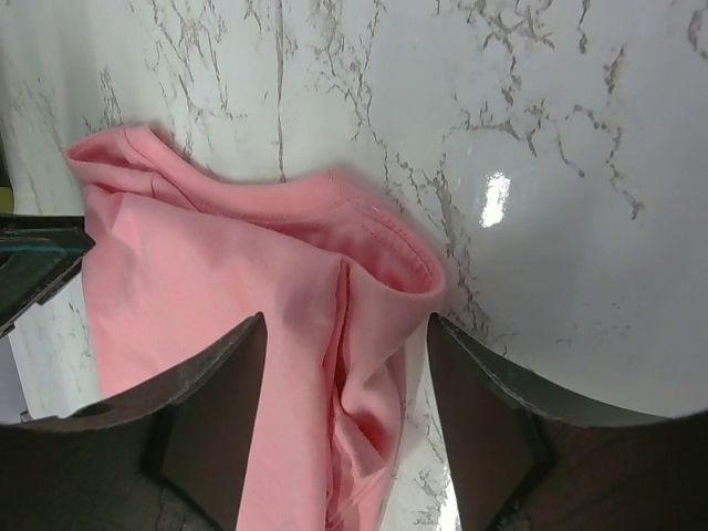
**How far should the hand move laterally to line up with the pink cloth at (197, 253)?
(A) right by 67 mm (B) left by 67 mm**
B

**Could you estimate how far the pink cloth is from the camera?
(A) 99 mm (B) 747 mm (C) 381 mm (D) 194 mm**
D

